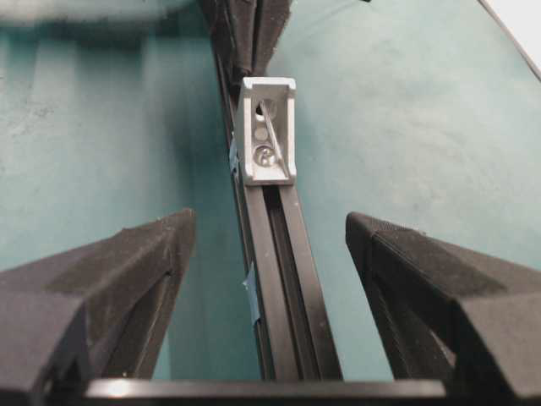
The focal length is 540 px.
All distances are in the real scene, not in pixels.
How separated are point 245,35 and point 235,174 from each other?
0.176 ft

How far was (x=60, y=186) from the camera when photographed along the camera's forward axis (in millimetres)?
225

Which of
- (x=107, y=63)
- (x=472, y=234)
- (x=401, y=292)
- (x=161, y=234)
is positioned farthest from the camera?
(x=107, y=63)

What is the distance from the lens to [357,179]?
0.25 metres

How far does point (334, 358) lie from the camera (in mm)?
153

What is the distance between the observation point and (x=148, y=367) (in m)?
0.14

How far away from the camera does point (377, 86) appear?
0.993ft

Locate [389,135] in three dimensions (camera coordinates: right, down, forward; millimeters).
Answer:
(66, -33, 276)

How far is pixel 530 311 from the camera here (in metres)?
0.09

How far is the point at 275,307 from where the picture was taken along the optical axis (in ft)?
0.53

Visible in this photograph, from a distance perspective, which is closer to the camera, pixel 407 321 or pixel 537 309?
pixel 537 309

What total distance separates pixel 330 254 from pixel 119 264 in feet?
0.40

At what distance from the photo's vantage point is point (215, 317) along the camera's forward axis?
0.641ft

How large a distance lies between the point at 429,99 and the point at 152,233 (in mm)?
213

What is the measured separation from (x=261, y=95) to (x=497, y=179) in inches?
5.53

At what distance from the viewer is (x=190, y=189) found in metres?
0.23

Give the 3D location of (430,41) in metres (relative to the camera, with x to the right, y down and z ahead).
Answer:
(0.108, -0.100, 0.342)

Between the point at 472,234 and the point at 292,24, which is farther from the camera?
the point at 292,24

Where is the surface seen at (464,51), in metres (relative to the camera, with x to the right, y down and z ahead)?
(0.129, -0.094, 0.341)

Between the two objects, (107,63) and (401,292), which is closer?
(401,292)

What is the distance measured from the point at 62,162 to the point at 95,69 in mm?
68

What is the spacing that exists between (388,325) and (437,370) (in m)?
0.02

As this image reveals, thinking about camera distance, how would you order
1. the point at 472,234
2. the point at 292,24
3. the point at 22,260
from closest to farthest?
the point at 22,260 < the point at 472,234 < the point at 292,24
